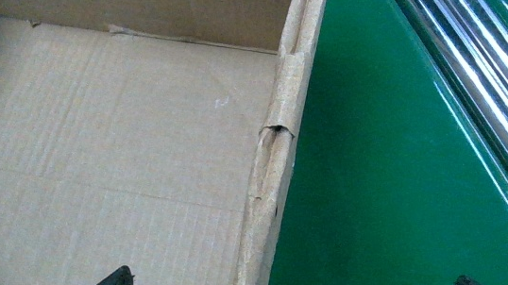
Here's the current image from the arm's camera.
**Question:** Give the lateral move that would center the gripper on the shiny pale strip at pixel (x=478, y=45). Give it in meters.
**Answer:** Right 0.193 m.

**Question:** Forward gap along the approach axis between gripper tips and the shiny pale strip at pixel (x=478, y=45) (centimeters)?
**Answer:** 30.2 cm.

